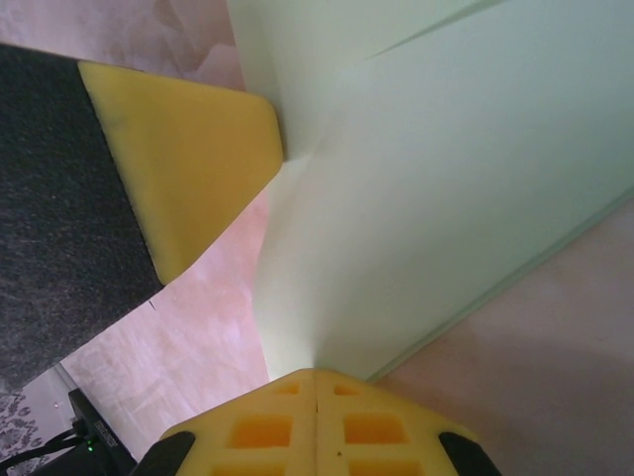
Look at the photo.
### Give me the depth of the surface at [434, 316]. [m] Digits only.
0.074

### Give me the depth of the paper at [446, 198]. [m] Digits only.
0.066

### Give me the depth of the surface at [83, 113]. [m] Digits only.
0.050

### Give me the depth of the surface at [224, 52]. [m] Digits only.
0.095

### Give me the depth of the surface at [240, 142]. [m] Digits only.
0.074

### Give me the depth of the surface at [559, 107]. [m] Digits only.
0.052

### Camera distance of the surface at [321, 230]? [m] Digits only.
0.089

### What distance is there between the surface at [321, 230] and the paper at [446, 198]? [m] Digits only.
0.032

